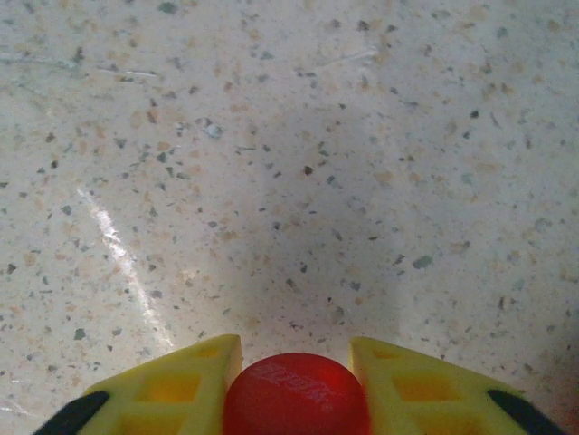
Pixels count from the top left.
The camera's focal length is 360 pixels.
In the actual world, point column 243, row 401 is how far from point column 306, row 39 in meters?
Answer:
about 0.084 m
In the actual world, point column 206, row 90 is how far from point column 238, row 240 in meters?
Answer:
about 0.041 m
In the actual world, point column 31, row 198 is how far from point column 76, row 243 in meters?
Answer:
about 0.017 m
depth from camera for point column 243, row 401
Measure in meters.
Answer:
about 0.067 m
